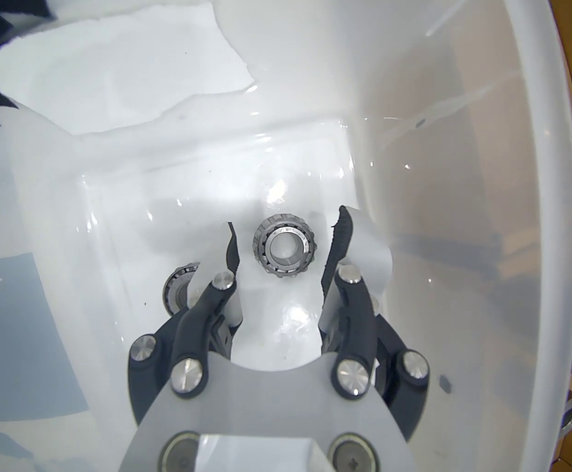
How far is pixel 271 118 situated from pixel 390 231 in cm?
9.7

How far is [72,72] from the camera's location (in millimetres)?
114

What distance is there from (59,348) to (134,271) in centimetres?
7.8

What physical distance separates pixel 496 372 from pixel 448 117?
0.095m

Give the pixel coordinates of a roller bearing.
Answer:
(282, 248)

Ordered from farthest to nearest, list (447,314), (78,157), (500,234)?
(78,157)
(447,314)
(500,234)

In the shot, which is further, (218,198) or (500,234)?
(218,198)

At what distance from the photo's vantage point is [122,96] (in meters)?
0.119

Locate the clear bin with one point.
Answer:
(537, 220)

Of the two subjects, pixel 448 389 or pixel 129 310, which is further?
pixel 129 310

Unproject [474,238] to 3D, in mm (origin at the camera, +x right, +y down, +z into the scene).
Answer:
(67, 1, 76)

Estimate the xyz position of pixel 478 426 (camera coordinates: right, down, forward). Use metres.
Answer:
(0.085, 0.084, 0.091)

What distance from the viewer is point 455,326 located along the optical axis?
0.312 feet

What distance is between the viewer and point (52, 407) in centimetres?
14.1

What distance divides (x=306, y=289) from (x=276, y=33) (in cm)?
16.3

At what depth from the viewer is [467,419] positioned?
0.097m

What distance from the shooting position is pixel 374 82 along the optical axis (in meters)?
0.105

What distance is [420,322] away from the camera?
0.390 ft

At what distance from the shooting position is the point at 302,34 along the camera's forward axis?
12.6 cm
